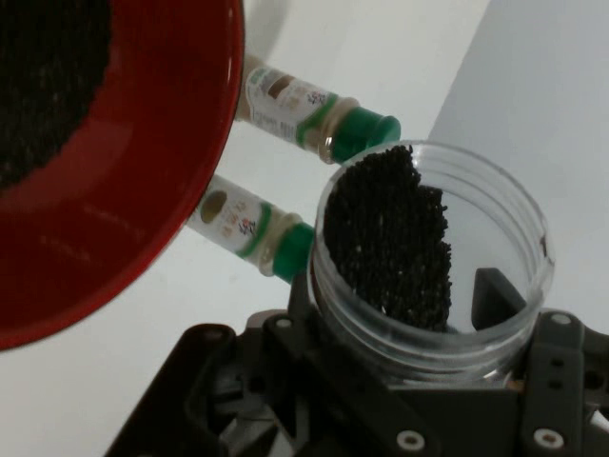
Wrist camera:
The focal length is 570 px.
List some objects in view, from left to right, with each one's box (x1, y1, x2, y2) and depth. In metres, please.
- black granules: [0, 0, 110, 190]; 0.203 m
- red bowl: [0, 0, 244, 348]; 0.232 m
- spice bottle: [187, 175, 314, 283]; 0.301 m
- spice bottle: [236, 55, 401, 163]; 0.304 m

